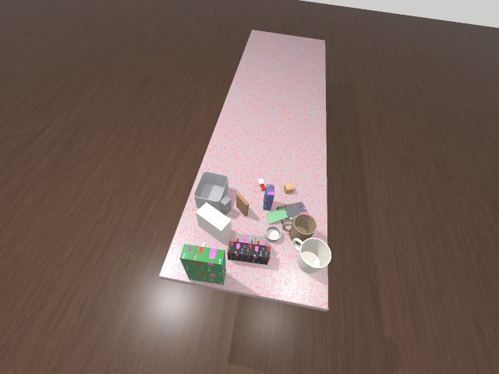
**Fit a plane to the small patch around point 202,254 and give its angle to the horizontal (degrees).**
0

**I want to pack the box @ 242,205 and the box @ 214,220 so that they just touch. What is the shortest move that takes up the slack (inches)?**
3

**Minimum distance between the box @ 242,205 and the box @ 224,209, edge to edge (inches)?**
1

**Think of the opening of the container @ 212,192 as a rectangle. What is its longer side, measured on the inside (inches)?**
5

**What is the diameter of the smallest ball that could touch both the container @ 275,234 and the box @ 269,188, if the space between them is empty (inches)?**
3

